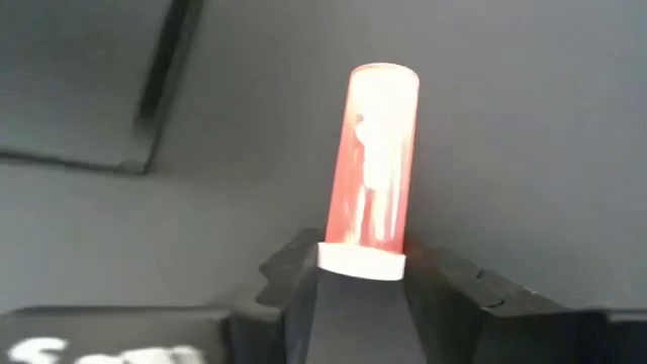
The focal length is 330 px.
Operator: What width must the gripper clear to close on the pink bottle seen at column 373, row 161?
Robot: 2.4 cm
